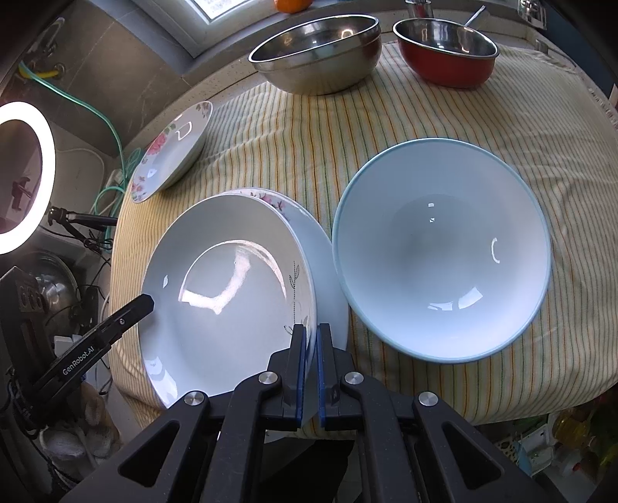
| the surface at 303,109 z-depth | 21.7 cm |
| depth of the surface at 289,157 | 20.6 cm |
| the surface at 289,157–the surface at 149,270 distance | 17.3 cm |
